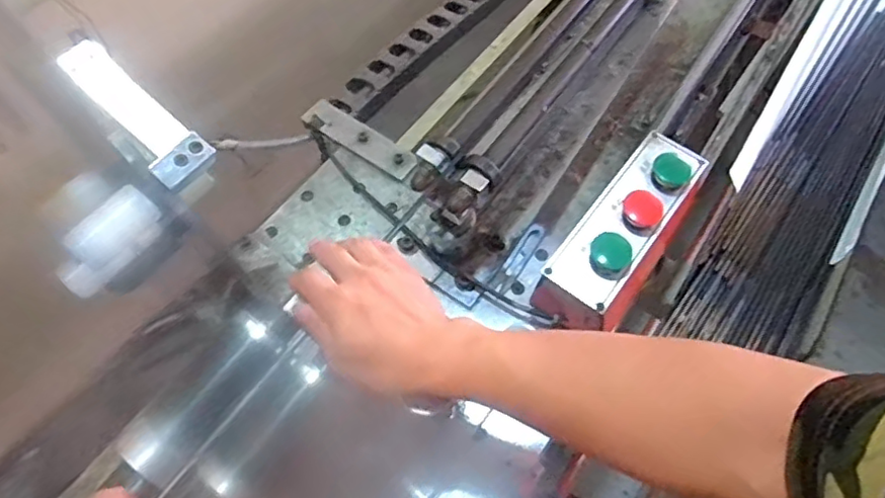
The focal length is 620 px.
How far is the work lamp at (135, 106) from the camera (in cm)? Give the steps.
Opposite edges: (62, 52), (198, 177)
True span: about 14.5 cm
Span in the image = sqrt((198 - 62)^2 + (177 - 52)^2) = 185 px
Distance = focal length * true span / span in the image = 620 * 14.5 / 185 = 48.6 cm
